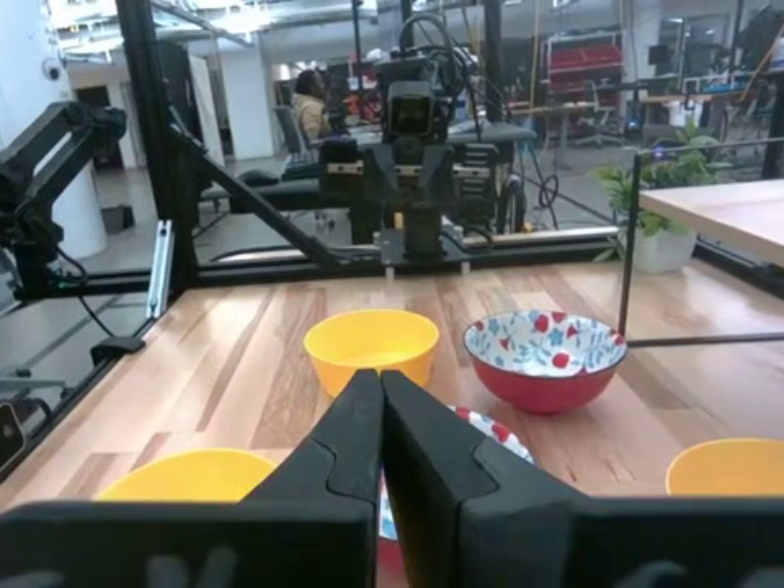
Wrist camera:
the 3d offset from hand to the yellow mini bowl near (729,466) in hand frame
[millimeters] Say it as you would aloud.
Right two hundred twelve millimetres, down one hundred thirty-four millimetres, forward one hundred forty-four millimetres
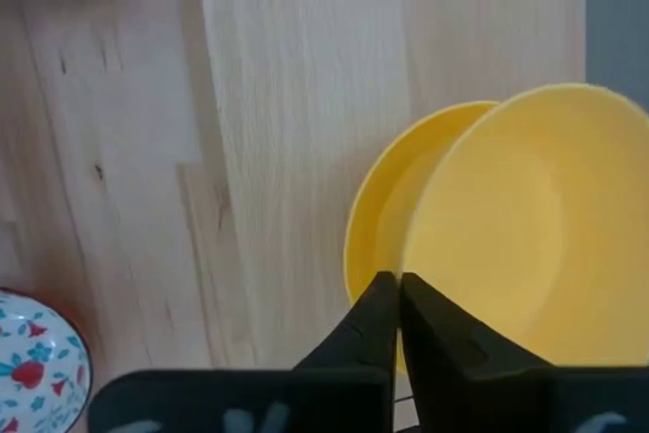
the 3d offset from hand to the top floral bowl near (30,353) in hand frame
[millimeters] Say it as you would aloud.
Left two hundred fifty-one millimetres, down one hundred thirty-four millimetres, forward one hundred thirty-two millimetres
